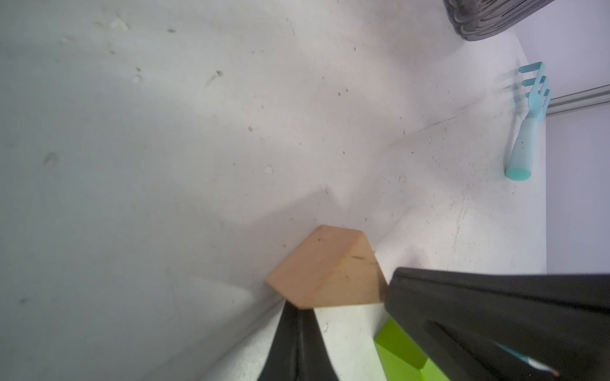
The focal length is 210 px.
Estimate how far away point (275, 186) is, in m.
0.099
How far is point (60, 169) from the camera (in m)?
0.061
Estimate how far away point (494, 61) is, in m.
0.300
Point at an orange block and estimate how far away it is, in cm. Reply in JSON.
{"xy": [329, 274], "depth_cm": 8.1}
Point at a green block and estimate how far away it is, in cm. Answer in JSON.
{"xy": [407, 364], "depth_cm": 11.7}
